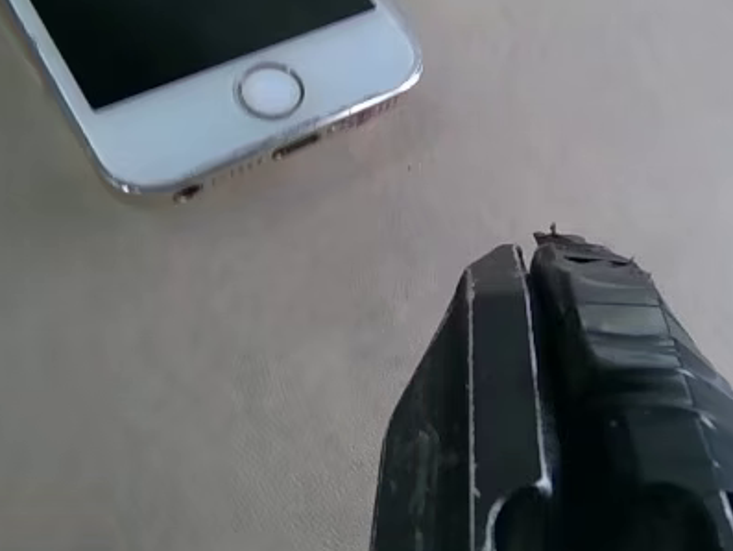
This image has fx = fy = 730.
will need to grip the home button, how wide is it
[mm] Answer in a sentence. The home button is roughly 11 mm across.
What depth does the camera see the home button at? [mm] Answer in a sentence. The home button appears at a camera distance of 124 mm.
